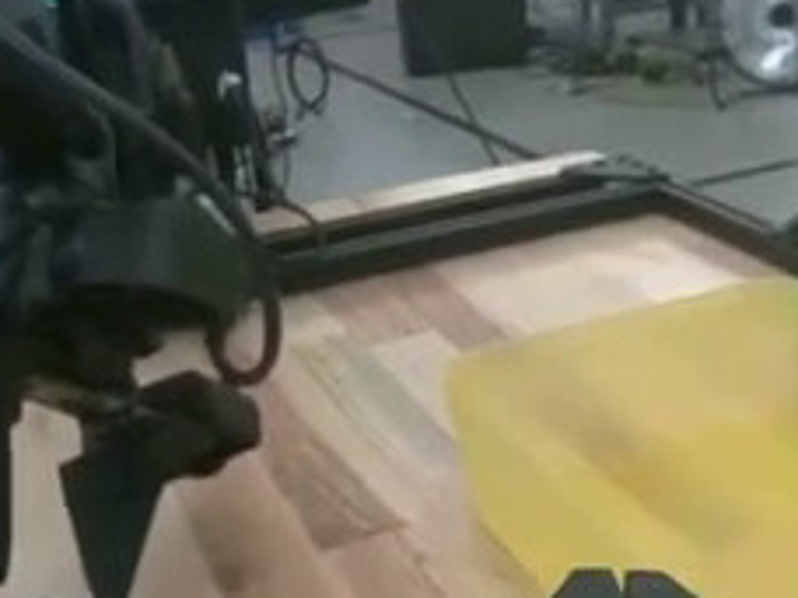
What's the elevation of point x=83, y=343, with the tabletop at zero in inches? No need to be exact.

Its height is 4 in.

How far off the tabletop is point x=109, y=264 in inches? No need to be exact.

Its height is 5 in.

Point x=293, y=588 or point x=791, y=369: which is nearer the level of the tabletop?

It's point x=293, y=588.

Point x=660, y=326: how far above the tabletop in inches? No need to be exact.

It's 2 in up.

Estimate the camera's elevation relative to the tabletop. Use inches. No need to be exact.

The camera is at 11 in.

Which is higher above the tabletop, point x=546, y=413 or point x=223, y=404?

Point x=223, y=404 is higher.

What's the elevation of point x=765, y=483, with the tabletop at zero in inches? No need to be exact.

Its height is 0 in.

